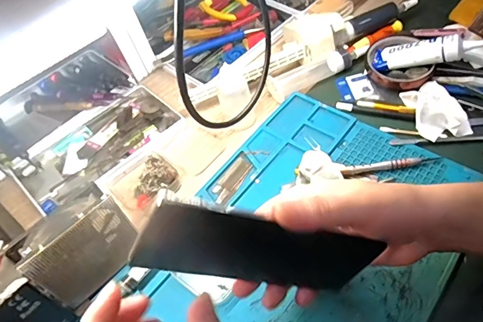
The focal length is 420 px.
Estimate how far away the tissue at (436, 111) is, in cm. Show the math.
Edge pixels: (428, 81), (455, 136)
Real size ~ 6.9 cm
Size in the image = sqrt((455 - 428)**2 + (136 - 81)**2) = 61 px
Distance from the camera = focal length * real size / size in the image = 420 * 6.9 / 61 = 47.5 cm
